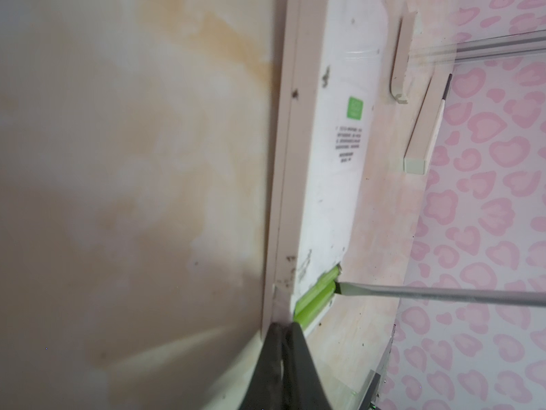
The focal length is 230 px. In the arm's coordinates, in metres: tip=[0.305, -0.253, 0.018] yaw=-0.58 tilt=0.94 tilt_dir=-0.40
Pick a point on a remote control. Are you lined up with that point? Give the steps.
Remote control: at (335, 169)
Going straight down, the gripper lands at: (260, 324)
Error right in the picture: about 0.024 m
Error up in the picture: about 0.062 m
Picture right, in the arm's axes = (cos(yaw), sin(yaw)) = (cos(-0.58), sin(-0.58)) = (0.836, -0.548)
Picture up, in the arm's axes = (-sin(yaw), cos(yaw)) = (0.548, 0.836)
Move = error right * picture right + error up * picture up = 0.024 * (0.836, -0.548) + 0.062 * (0.548, 0.836) = (0.054, 0.039) m
Target = tip + move = (0.305, -0.253) + (0.054, 0.039) = (0.359, -0.214) m
Length of the move = sqrt(0.054^2 + 0.039^2) = 0.067 m
Lined up (within 0.02 m)? 0.067 >= 0.02, so no
